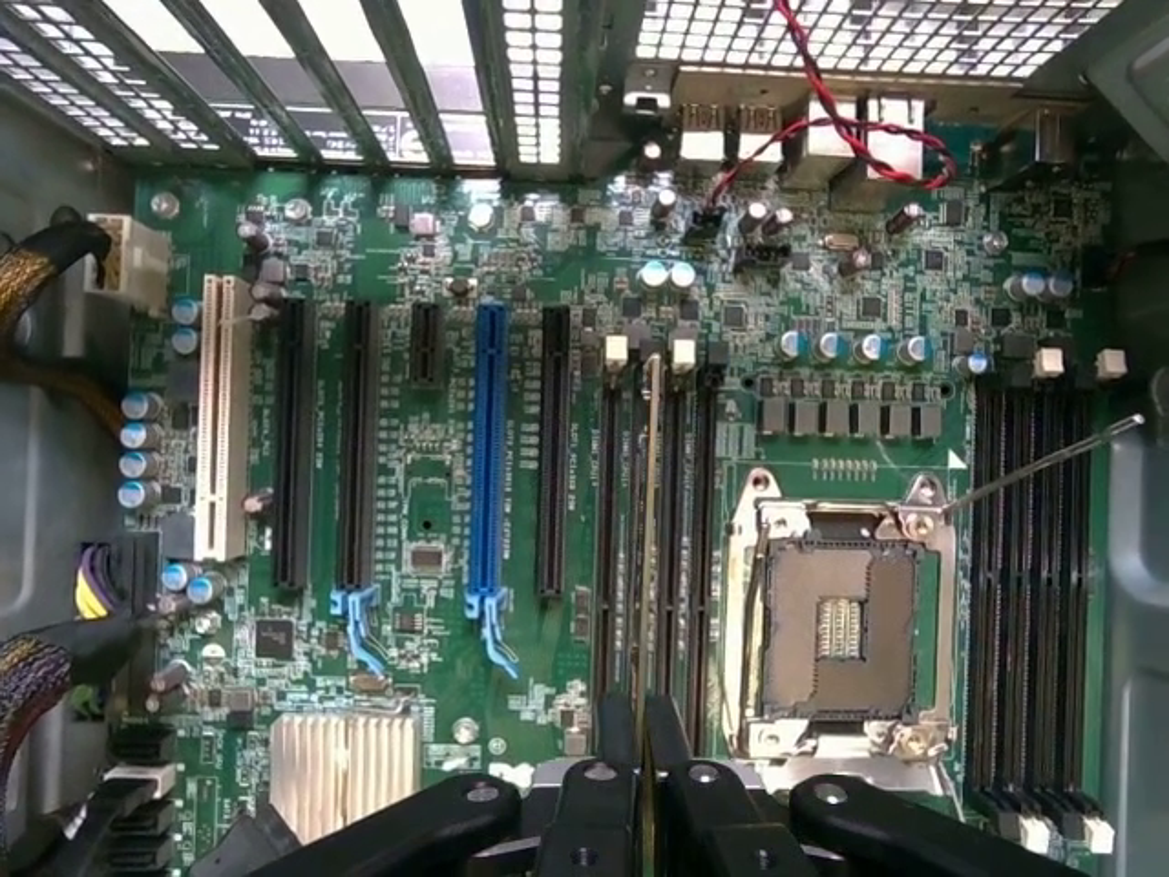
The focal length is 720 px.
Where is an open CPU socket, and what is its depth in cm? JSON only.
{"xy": [831, 623], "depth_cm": 23.5}
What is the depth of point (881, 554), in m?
0.236
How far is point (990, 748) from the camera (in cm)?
23.6
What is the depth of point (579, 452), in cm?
23.4
